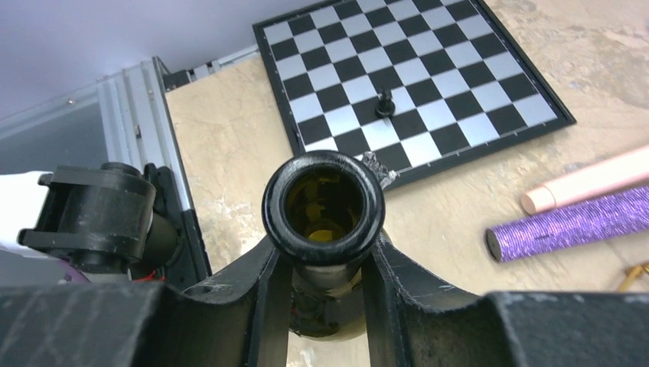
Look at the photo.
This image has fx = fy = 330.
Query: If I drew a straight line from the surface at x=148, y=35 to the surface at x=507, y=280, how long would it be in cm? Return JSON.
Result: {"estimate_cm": 56.0}
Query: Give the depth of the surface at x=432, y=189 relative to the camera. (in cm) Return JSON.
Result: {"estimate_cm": 38.1}
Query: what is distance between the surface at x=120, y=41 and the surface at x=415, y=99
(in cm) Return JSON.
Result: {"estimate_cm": 41.8}
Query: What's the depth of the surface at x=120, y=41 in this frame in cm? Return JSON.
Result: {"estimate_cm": 46.6}
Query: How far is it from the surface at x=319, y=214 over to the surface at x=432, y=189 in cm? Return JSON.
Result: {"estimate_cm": 30.0}
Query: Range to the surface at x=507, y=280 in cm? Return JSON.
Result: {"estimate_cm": 33.6}
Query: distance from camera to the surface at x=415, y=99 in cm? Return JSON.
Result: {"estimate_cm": 40.4}
